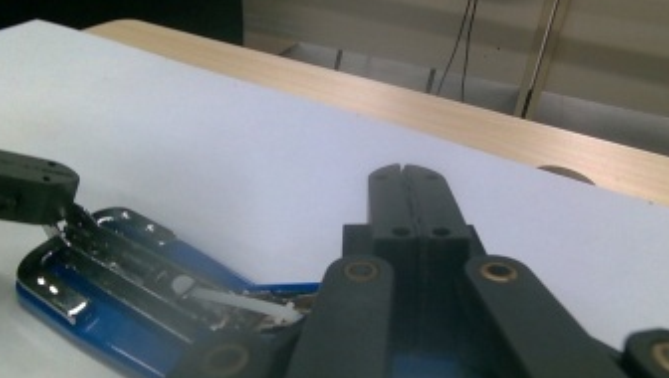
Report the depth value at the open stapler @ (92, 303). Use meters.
About 0.179m.
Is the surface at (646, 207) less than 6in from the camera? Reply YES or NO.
NO.
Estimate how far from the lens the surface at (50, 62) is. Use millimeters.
About 394mm.
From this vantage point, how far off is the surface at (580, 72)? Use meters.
About 1.219m.
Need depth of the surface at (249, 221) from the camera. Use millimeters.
About 235mm.
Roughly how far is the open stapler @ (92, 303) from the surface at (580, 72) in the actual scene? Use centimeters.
About 138.3cm.
